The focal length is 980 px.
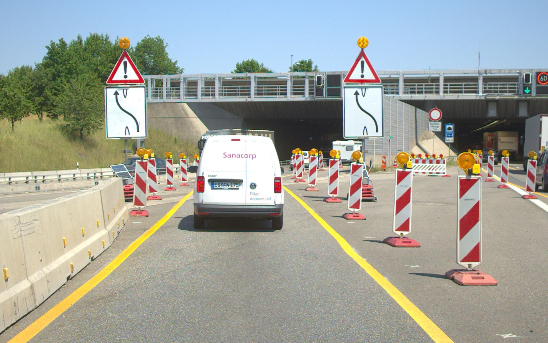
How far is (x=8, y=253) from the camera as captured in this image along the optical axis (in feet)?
28.2

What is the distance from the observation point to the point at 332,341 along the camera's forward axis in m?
8.01

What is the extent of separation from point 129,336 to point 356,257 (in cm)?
678

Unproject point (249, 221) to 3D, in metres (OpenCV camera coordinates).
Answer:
(-0.44, 1.03, 18.84)

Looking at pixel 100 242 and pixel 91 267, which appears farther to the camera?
pixel 100 242

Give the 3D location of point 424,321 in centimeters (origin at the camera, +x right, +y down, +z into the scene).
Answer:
(141, 141, 910)

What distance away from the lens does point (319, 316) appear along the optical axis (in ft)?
30.7

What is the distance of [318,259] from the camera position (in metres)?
14.2

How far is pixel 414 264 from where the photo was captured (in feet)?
45.4

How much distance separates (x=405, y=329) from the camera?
864 cm

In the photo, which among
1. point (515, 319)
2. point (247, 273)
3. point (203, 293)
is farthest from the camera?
point (247, 273)

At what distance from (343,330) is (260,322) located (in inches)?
30.7

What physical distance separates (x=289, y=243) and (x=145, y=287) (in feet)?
18.3

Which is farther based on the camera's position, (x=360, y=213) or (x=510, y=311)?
(x=360, y=213)

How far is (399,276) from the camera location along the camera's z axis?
1241 cm

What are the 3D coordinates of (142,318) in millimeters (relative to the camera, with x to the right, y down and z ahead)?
(-1204, 1386, 9092)

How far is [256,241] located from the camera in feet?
55.3

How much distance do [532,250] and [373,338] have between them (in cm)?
831

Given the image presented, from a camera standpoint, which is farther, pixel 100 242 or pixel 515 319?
pixel 100 242

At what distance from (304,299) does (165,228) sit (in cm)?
881

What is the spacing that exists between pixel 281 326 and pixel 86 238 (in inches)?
188

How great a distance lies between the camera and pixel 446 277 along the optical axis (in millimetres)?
12290

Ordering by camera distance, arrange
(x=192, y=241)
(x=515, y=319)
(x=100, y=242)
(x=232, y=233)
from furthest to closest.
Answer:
1. (x=232, y=233)
2. (x=192, y=241)
3. (x=100, y=242)
4. (x=515, y=319)
